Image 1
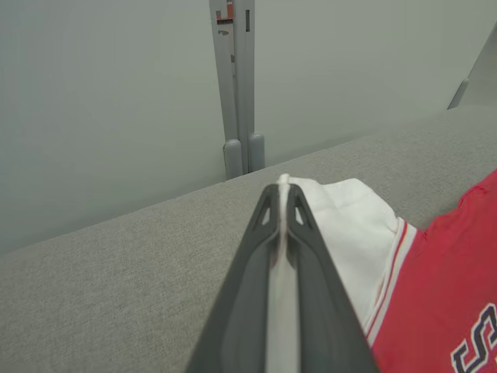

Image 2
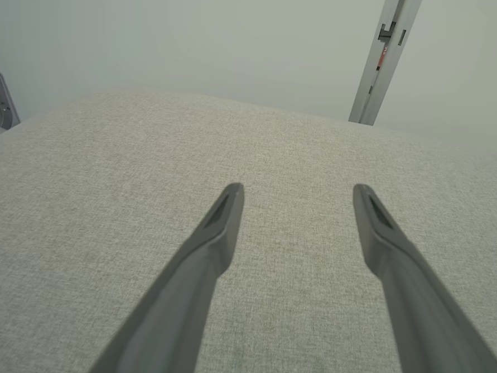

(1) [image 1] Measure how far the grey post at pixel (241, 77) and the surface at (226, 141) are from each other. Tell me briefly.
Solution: The distance is about 14.8 cm.
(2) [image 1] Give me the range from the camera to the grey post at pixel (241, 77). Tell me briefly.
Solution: It's about 50.9 cm away.
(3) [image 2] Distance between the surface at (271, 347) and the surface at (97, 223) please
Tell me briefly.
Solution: It comes to 16.2 cm.
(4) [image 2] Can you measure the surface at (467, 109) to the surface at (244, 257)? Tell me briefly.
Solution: Just about 80.0 cm.
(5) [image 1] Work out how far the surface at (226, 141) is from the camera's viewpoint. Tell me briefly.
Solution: About 59.0 cm from the camera.
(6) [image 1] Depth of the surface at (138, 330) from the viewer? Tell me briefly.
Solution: About 20.2 cm from the camera.
